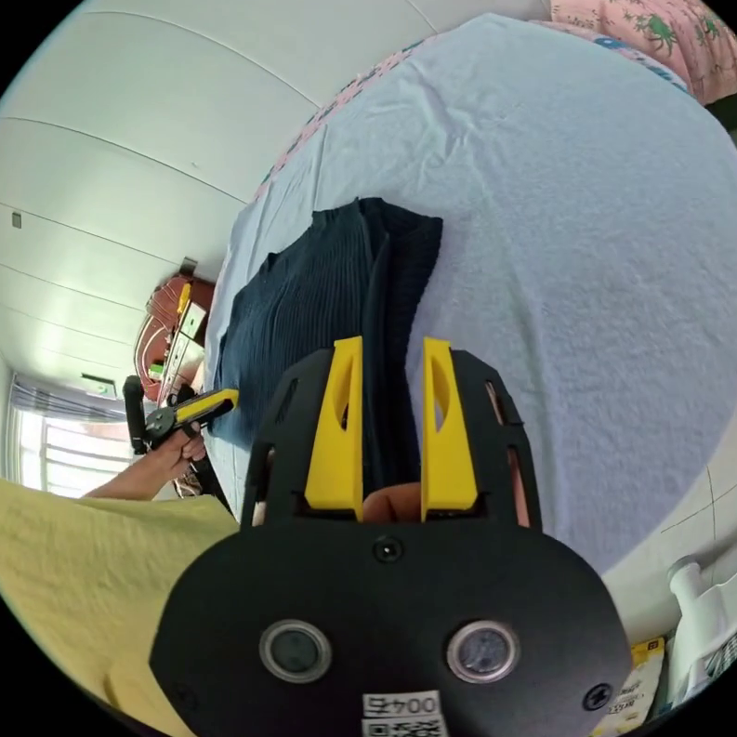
> closer to camera: the point at [590, 282] or the point at [284, 198]? Reply in plain English.
The nearer one is the point at [590, 282].
> I wonder if the point at [458, 508] is further away from the camera than the point at [483, 300].
no
> Can you tell how far the point at [616, 243] is from the camera? Reply in plain English.
It's 128 mm away.
> Determine whether the point at [296, 458] is positioned farther from the camera than the point at [539, 289].
no
